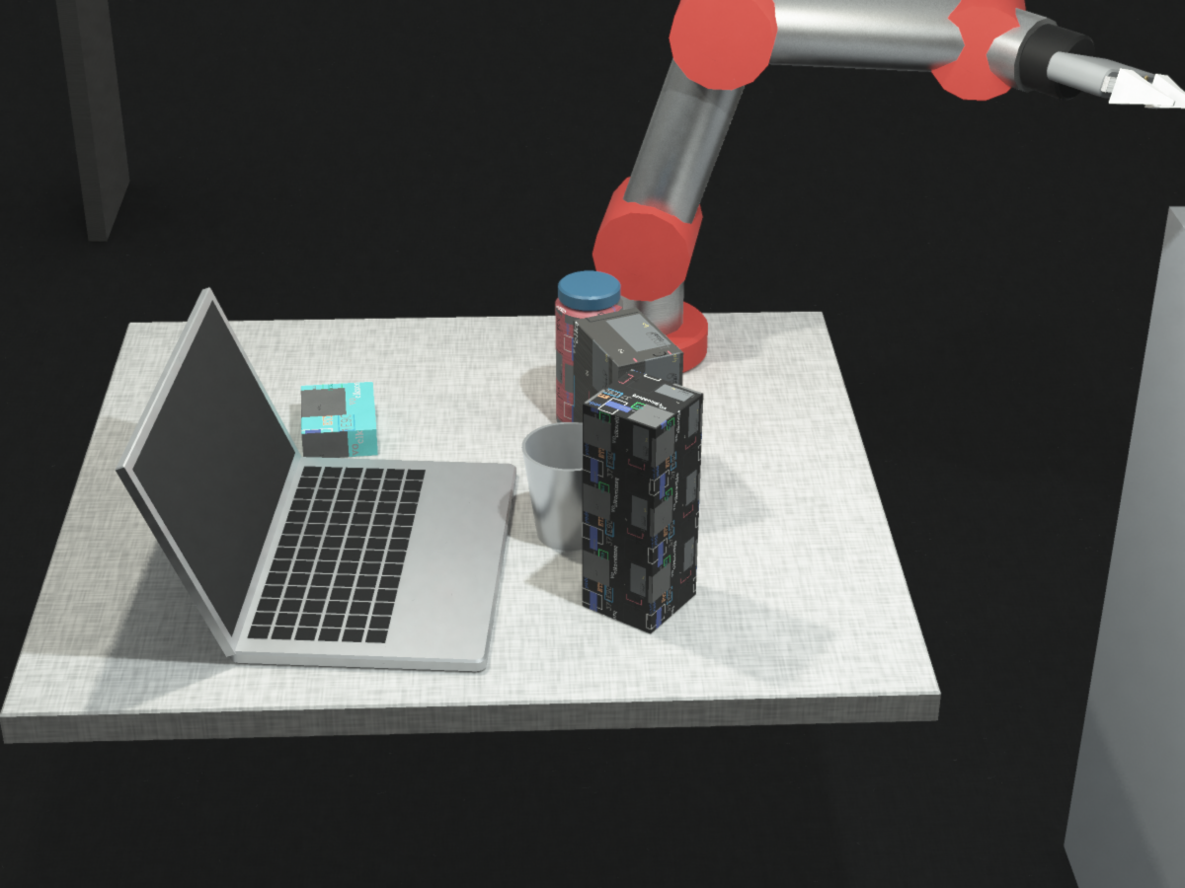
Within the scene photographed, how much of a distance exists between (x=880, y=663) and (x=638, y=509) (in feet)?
0.757

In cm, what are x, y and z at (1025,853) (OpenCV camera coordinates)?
(54.7, 51.8, 254.9)

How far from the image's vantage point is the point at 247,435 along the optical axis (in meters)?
1.753

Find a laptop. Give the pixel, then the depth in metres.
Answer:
(311,526), 1.755 metres

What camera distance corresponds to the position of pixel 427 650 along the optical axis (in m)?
1.603

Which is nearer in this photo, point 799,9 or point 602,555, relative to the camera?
point 602,555

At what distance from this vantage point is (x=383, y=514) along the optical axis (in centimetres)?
177.2

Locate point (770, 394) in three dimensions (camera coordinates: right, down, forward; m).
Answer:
(0.175, -0.049, 1.987)

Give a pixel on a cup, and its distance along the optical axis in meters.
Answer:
(556, 482), 1.702 meters

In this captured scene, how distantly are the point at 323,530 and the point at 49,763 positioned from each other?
1118mm

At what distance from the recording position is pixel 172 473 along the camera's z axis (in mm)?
1589

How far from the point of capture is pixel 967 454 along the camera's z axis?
338.7 cm

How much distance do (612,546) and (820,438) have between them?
14.23 inches

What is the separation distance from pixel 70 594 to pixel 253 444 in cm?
20.2

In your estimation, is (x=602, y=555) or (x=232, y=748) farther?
(x=232, y=748)

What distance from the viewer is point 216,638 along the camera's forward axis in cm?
159.4

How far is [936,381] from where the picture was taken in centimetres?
360.3

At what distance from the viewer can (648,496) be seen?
5.179 feet

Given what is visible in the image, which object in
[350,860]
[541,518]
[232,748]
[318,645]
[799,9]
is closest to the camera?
[318,645]
